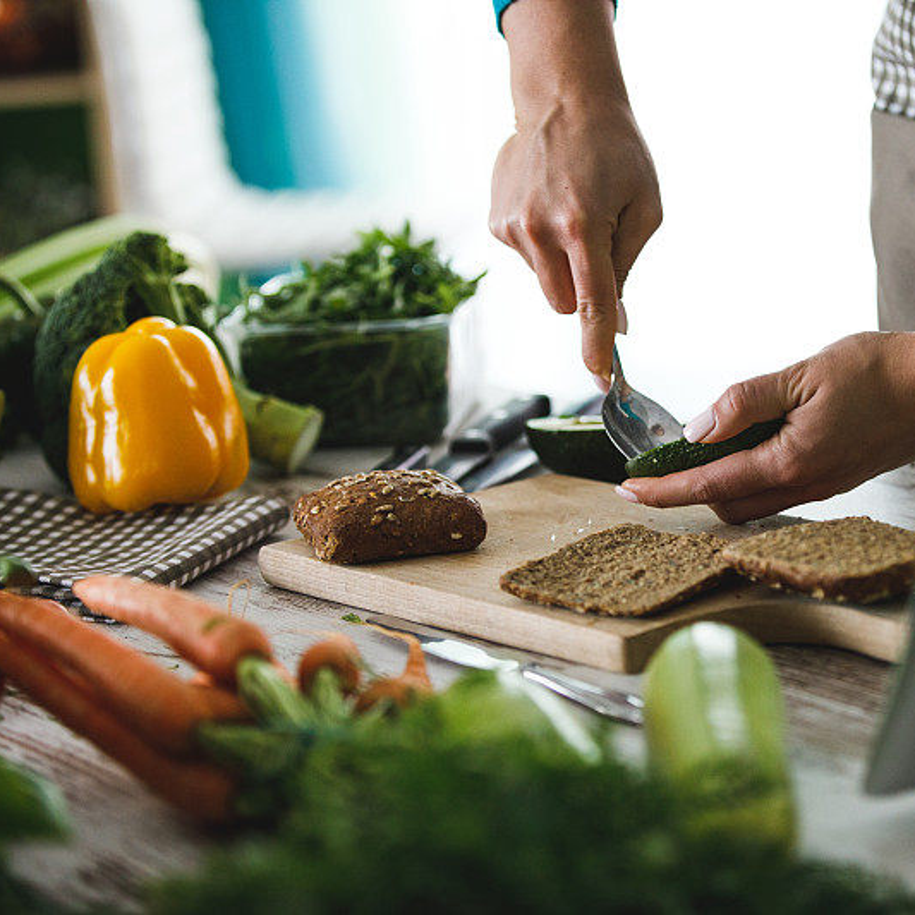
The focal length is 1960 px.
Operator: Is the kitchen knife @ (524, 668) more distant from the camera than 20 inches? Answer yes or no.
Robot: Yes.
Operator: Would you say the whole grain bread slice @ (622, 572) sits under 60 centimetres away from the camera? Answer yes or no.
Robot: No.
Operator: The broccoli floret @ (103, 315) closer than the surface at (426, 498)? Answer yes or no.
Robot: No.
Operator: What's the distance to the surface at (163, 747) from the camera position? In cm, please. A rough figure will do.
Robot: I'd estimate 71 centimetres.
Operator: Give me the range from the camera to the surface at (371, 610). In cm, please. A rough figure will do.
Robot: About 94 centimetres.
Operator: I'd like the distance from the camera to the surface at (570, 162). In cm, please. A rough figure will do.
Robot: Looks like 104 centimetres.
